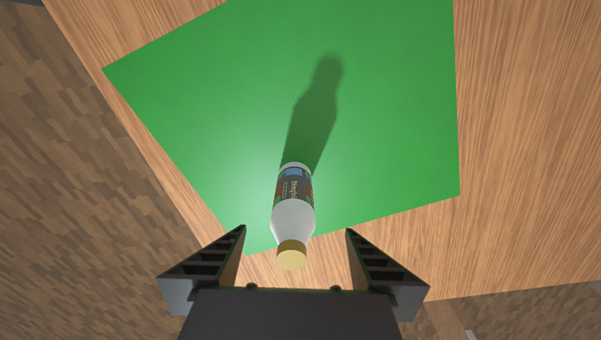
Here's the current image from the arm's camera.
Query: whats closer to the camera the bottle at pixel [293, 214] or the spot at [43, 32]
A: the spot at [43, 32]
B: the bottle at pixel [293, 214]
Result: B: the bottle at pixel [293, 214]
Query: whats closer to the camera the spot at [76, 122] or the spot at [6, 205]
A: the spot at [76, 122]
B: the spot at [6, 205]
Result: A: the spot at [76, 122]
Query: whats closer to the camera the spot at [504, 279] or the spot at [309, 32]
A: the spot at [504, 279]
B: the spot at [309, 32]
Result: B: the spot at [309, 32]
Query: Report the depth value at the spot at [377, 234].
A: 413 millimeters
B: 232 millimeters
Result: A: 413 millimeters
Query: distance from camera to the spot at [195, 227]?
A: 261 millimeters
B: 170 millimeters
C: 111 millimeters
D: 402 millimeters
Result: D: 402 millimeters
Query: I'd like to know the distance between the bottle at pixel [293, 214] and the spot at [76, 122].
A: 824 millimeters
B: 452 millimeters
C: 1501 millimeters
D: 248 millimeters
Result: C: 1501 millimeters
